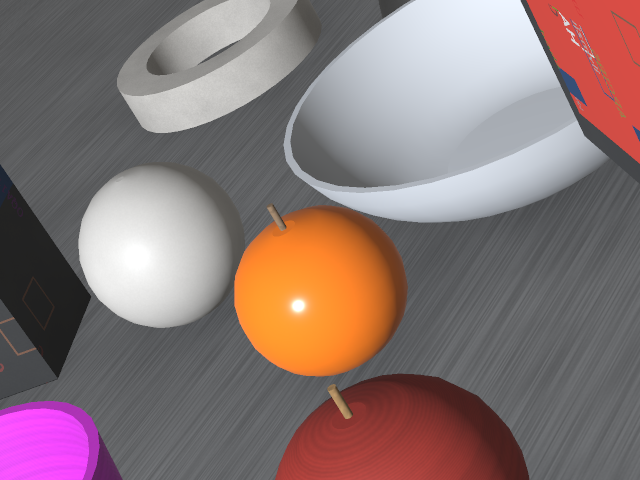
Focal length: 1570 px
| measured distance the bowl at pixel (440, 117) to the ball at pixel (161, 244) (cm) | 13.9 |
| range delta the bowl at pixel (440, 117) minus pixel (298, 214) (cm) | 11.9 |
| the ball at pixel (161, 244) depth from viewpoint (cm) | 60.1 |
| pixel (11, 87)–pixel (298, 214) distance (cm) | 52.0 |
| farther from viewpoint pixel (32, 179) vs pixel (6, 435) | pixel (32, 179) |
| pixel (389, 200) camera distance (cm) | 55.6 |
| 3D dist pixel (32, 179) to pixel (149, 396) (cm) | 28.7 |
| spatial distance pixel (389, 200) to pixel (157, 110) (cm) | 28.8 |
